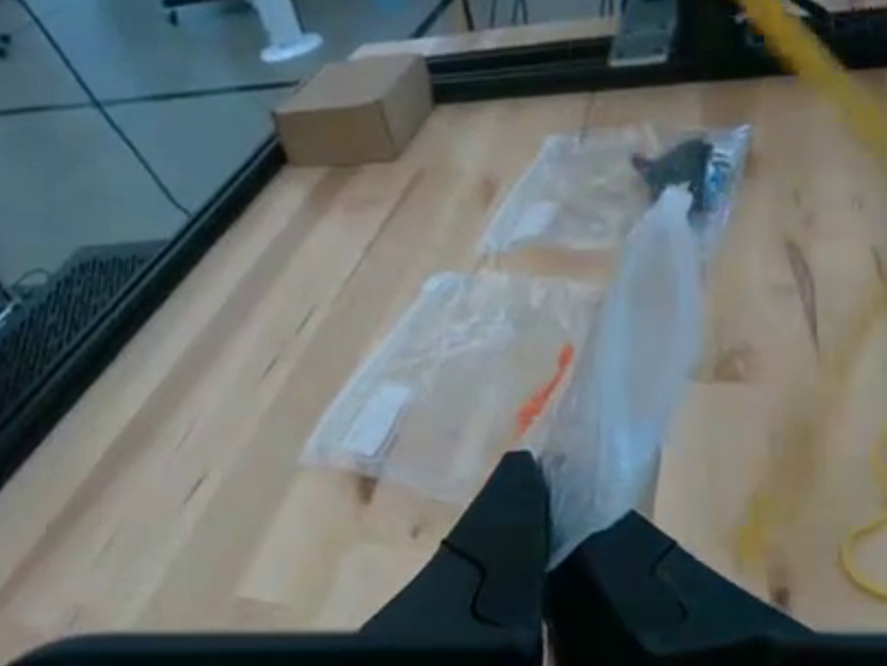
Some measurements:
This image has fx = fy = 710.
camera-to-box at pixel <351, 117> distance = 58.3 cm
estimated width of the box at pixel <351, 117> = 13.6 cm
